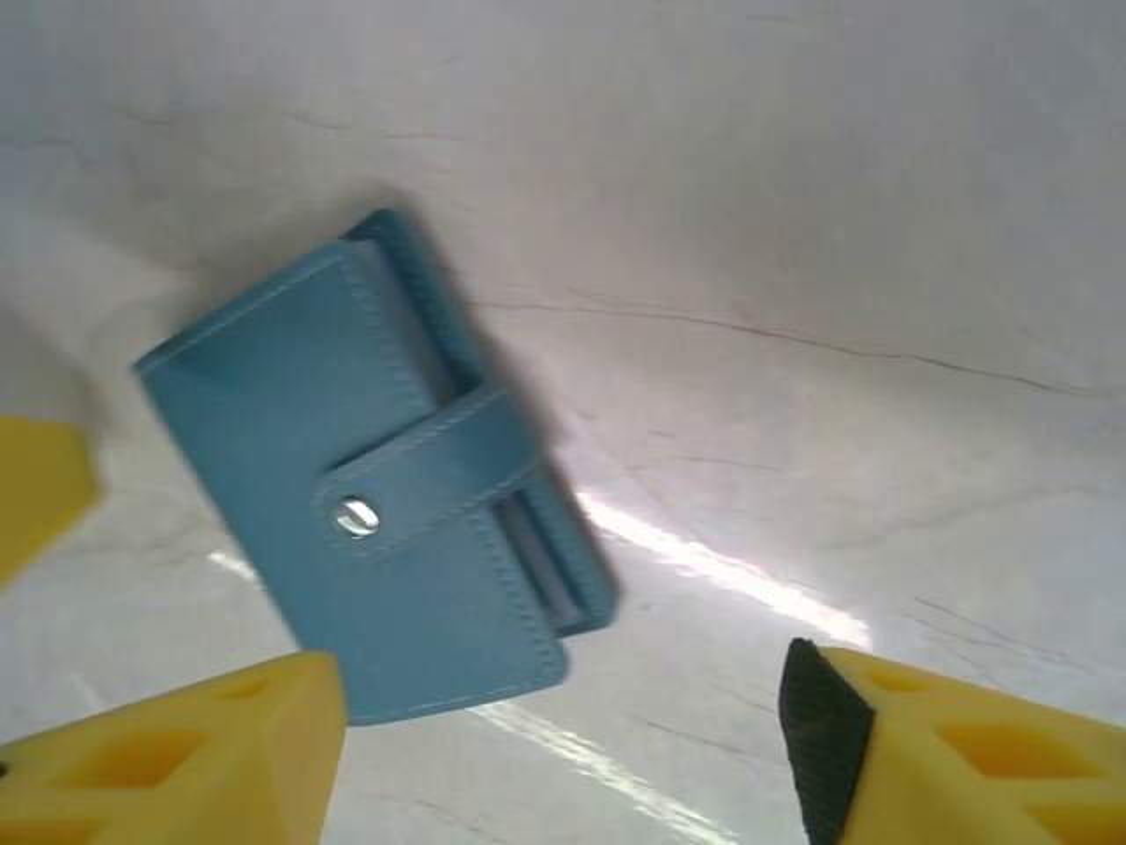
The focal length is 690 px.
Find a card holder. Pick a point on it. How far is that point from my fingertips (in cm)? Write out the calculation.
Where the fingertips would meet: at (565, 685), depth: about 9.3 cm
Card holder: at (338, 412), depth: about 14.7 cm
Forward = object depth - fingertip depth = 14.7 - 9.3 = 5.4 cm
Right of the fingertips: about -4.7 cm
Down from the fingertips: about -3.8 cm
Straight-line distance = sqrt(forward^2 + right^2 + down^2) = sqrt(5.4^2 + (-4.7)^2 + (-3.8)^2) = 8.1 cm
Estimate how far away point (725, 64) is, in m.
0.121
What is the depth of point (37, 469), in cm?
11.6
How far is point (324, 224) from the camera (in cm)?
15.2
